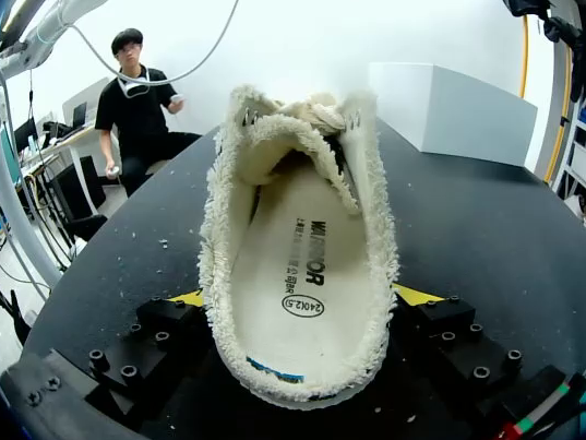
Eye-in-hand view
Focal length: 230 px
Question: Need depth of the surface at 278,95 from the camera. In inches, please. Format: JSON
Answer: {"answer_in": 56.4}

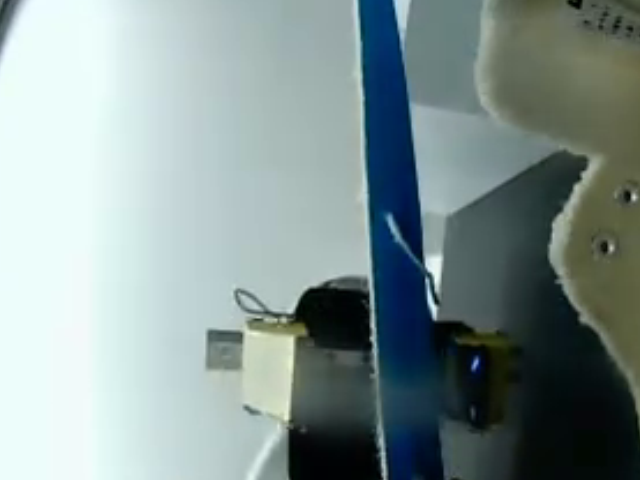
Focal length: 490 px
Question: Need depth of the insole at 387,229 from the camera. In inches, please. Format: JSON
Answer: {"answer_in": 3.9}

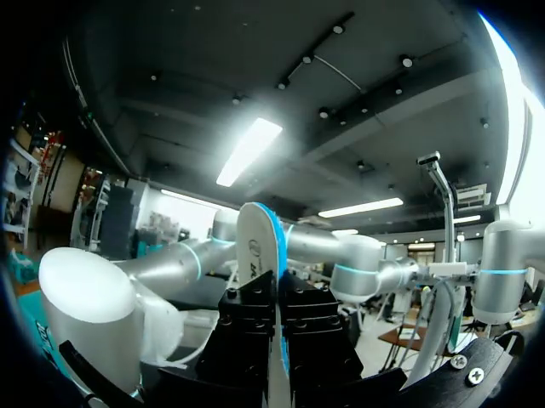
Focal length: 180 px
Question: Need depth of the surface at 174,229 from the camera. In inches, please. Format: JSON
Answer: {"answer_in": 186.5}

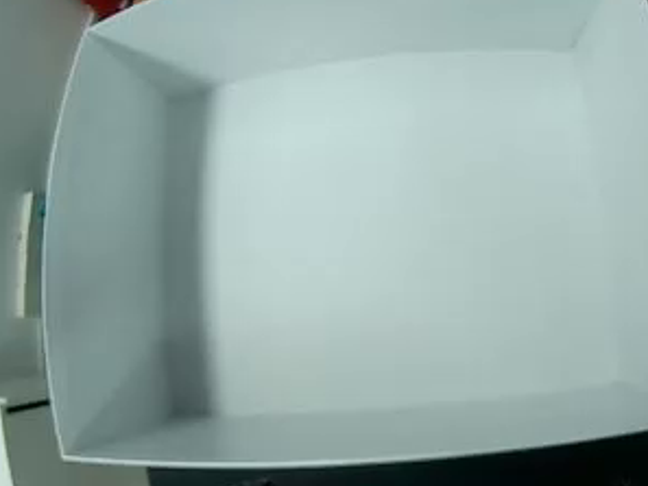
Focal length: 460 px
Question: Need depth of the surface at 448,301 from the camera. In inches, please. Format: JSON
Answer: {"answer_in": 12.9}

